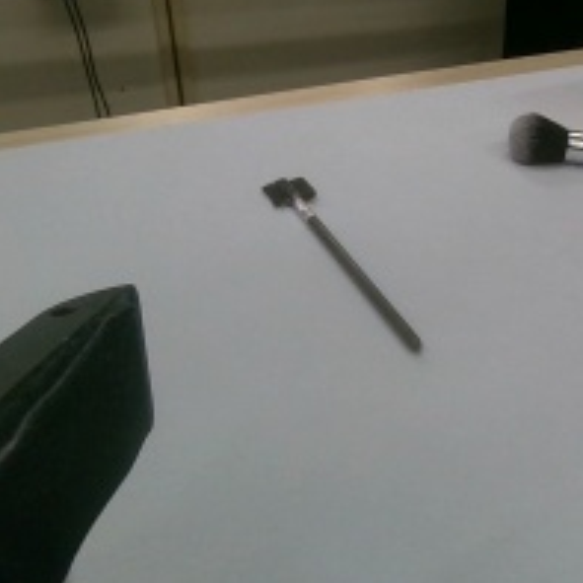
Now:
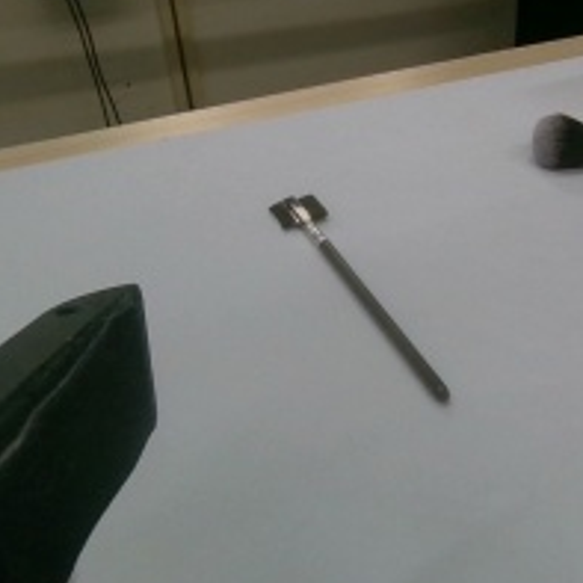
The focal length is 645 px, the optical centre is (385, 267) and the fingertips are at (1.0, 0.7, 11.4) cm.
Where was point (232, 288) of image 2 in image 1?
[224, 257]
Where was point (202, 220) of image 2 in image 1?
[197, 198]
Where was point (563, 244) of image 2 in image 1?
[534, 228]
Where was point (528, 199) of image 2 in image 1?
[505, 191]
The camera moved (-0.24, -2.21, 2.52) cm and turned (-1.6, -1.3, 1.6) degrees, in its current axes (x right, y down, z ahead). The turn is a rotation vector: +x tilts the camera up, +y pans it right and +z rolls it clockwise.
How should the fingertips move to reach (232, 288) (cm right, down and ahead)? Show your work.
In image 1: (224, 257)
Lens distortion: small
With the camera's turn undone = (224, 257) rotated by (1.6, 1.3, -1.6) degrees = (239, 243)
Shift in y = 243 − 288 = -45 px
Pixels from centre = 243 − 267 = -24 px
Depth = (focal length × move down − pixels from centre × move ahead) ÷ shift = (645 × (-2.21) − (-24) × 2.52) ÷ (-45) = (-1425.45 − (-60.48)) ÷ (-45) = -1364.97 ÷ (-45) = 30.3 cm
Right of the camera = (x − centre x) × depth ÷ focal length = (232 − 385) × 30.3 ÷ 645 = -7.2 cm
Down from the camera = (y − centre y) × depth ÷ focal length = (288 − 267) × 30.3 ÷ 645 = 1.0 cm
Offset = (right, down, depth) − fingertips = (-7.2, 1.0, 30.3) − (1.0, 0.7, 11.4) = (-8.2, 0.3, 18.9) cm
If I closed now, would that point be between the fingertips? no
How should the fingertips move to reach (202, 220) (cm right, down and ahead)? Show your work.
In image 1: (197, 198)
Lens distortion: small
With the camera's turn undone = (197, 198) rotated by (1.6, 1.3, -1.6) degrees = (210, 185)
Shift in y = 185 − 220 = -35 px
Pixels from centre = 185 − 267 = -82 px
Depth = (focal length × move down − pixels from centre × move ahead) ÷ shift = (645 × (-2.21) − (-82) × 2.52) ÷ (-35) = (-1425.45 − (-206.64)) ÷ (-35) = -1218.81 ÷ (-35) = 34.8 cm
Right of the camera = (x − centre x) × depth ÷ focal length = (202 − 385) × 34.8 ÷ 645 = -9.9 cm
Down from the camera = (y − centre y) × depth ÷ focal length = (220 − 267) × 34.8 ÷ 645 = -2.5 cm
Offset = (right, down, depth) − fingertips = (-9.9, -2.5, 34.8) − (1.0, 0.7, 11.4) = (-10.9, -3.2, 23.4) cm
If I closed now, would that point be between the fingertips? no
